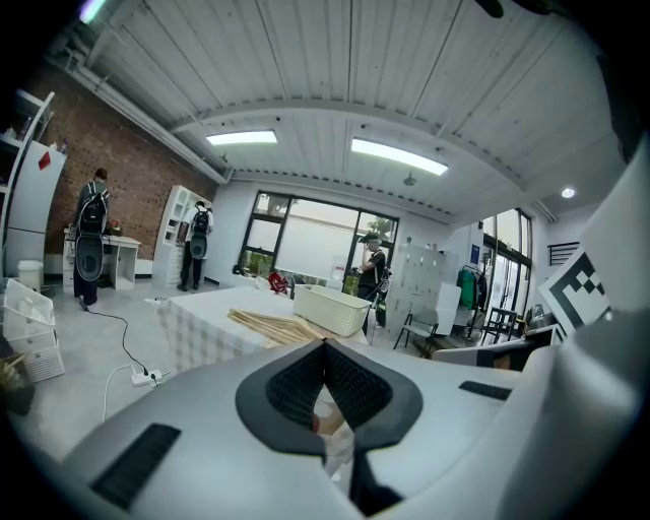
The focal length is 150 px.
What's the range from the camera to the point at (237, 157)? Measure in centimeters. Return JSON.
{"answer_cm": 274.9}

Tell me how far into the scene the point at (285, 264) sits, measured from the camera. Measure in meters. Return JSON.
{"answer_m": 3.548}

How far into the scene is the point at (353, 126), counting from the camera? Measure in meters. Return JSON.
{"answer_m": 1.610}

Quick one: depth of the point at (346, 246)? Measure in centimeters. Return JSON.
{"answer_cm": 344.9}

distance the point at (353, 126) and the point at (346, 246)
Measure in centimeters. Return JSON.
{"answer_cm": 232.8}

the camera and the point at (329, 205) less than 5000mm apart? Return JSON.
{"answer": true}

